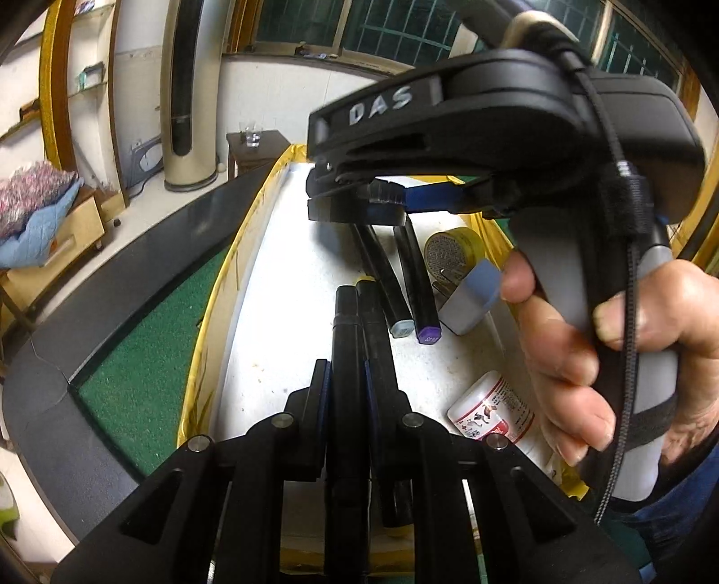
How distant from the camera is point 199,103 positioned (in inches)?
41.68

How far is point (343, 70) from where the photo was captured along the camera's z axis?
1.025 metres

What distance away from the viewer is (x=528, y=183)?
63 millimetres

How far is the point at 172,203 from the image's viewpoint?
1308 millimetres

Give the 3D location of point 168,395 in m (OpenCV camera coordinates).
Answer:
(-0.083, 0.047, 0.105)

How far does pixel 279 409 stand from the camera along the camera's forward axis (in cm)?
11.3

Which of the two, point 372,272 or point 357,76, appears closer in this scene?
point 372,272

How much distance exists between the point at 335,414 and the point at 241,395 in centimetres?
4.4

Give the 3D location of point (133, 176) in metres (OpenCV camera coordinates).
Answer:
(-1.341, -0.754, 1.253)

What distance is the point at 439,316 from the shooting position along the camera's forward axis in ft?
0.537

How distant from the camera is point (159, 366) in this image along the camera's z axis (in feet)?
0.368

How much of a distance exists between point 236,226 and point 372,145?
0.480 feet

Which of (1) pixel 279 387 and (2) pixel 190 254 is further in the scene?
(2) pixel 190 254

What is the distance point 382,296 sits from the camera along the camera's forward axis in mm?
157

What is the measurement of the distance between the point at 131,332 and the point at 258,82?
5.451 ft

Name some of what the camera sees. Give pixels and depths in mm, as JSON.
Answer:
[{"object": "black marker", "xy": [348, 360], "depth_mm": 116}]

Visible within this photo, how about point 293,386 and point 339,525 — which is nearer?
point 339,525

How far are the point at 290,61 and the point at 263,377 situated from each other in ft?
5.220
